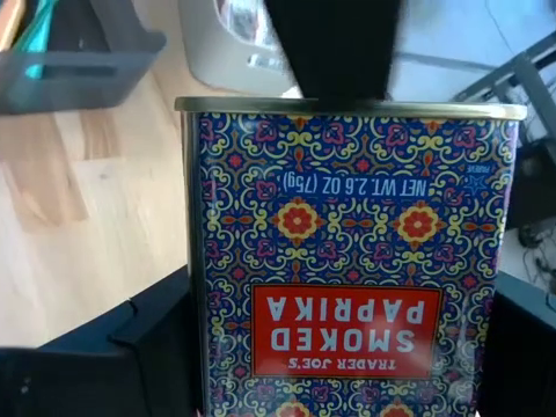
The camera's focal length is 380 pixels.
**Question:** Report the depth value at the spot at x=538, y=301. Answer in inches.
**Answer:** 2.8

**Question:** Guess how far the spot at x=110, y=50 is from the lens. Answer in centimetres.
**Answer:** 35.4

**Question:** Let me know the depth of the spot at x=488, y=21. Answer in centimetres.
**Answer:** 403.1

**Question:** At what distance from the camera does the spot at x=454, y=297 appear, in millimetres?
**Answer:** 68

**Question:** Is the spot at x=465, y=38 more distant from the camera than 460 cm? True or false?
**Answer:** false

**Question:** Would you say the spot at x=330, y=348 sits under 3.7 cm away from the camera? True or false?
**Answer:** false

